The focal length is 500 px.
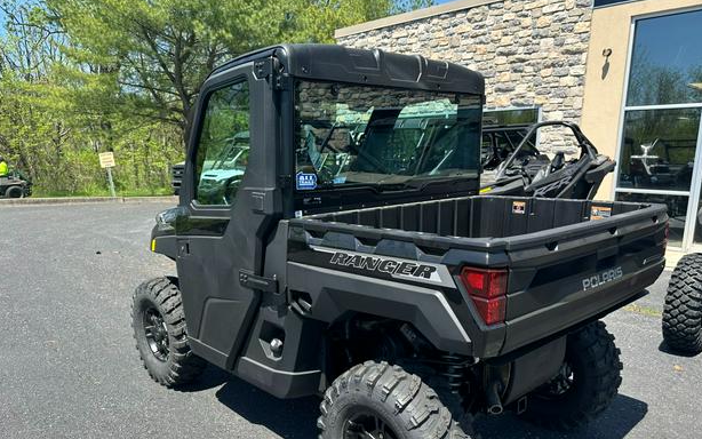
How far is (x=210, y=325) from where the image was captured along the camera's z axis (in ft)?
10.3

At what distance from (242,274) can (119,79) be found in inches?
621

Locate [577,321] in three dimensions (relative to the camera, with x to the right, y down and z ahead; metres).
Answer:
(1.07, 0.48, 2.33)

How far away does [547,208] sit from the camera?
355 centimetres

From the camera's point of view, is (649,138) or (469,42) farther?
(469,42)

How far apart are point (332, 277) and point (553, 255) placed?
0.98 m

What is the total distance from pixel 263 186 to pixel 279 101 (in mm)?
447

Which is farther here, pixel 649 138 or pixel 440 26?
pixel 440 26

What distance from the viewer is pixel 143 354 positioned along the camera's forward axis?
397cm

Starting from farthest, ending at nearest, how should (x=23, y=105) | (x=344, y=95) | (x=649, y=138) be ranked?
(x=23, y=105)
(x=649, y=138)
(x=344, y=95)

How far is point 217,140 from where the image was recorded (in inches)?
119

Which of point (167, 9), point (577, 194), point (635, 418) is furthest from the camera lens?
point (167, 9)

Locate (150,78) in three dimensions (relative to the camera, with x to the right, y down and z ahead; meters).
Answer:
(-6.54, -4.60, 16.46)

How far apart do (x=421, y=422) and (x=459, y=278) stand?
2.22 feet

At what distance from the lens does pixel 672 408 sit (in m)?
3.46

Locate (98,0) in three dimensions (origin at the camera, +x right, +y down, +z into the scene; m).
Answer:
(-7.15, -6.21, 14.36)

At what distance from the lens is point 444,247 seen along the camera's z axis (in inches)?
77.7

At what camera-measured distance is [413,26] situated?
472 inches

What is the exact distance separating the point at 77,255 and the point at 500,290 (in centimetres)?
850

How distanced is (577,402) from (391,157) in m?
1.91

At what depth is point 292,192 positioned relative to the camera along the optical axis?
2661 millimetres

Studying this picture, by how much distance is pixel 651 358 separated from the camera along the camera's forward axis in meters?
4.31

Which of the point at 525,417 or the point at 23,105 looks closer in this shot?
the point at 525,417
